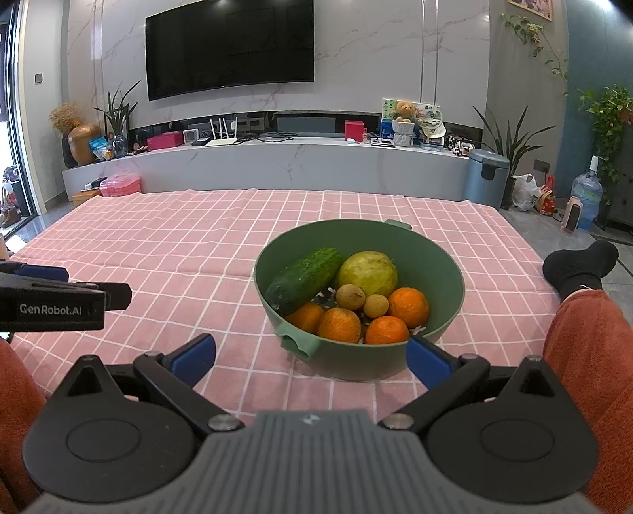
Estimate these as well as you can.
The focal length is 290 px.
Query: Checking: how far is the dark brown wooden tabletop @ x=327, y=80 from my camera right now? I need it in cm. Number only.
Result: Not in this picture
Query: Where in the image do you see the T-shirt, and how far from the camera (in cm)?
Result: T-shirt not found
Query: How long would a straight line from the surface at x=369, y=41 to the cucumber @ x=305, y=279 be? I need it in cm. Number only.
Result: 187.3
Query: Where in the image do you see the pink checked cloth, and how far from the camera (in cm)?
Result: x=198, y=253, 43.8 cm
Query: Point to the green bowl, then give the depth in cm.
Result: x=447, y=277, 27.3 cm
